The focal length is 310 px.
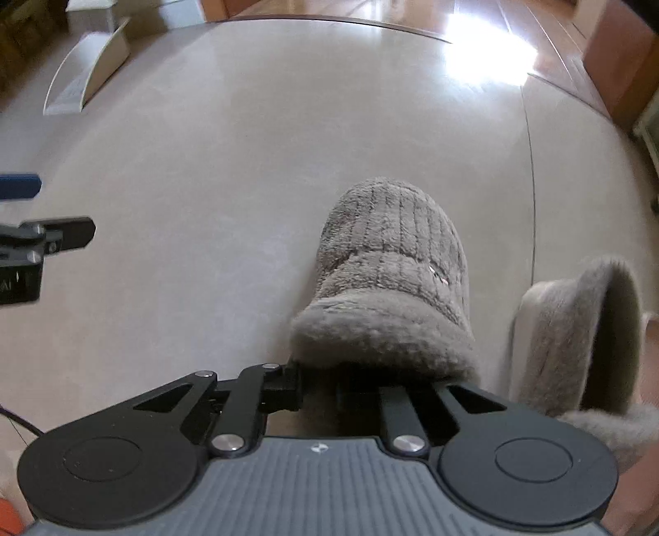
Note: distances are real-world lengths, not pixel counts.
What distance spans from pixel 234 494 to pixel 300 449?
0.058 feet

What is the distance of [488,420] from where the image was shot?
0.201 ft

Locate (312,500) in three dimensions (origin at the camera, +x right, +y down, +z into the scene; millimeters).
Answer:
(-3, 36, 42)

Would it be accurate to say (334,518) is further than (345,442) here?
No

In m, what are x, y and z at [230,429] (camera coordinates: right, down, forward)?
(-0.023, 0.032, 0.060)

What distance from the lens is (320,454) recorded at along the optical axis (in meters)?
0.054

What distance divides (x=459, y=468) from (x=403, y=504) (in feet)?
0.046

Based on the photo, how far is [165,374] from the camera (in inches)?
7.49

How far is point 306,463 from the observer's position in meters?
0.051

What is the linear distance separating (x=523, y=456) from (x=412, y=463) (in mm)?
24

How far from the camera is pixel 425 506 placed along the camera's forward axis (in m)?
0.039

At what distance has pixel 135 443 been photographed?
49mm

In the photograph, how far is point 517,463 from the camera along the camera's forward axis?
45 mm

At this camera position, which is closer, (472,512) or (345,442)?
(472,512)

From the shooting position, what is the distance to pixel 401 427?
0.062m

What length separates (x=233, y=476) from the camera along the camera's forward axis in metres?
0.046

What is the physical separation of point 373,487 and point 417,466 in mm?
10

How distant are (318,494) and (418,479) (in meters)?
0.018

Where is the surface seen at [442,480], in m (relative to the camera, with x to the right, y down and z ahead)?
(0.020, 0.036, 0.046)
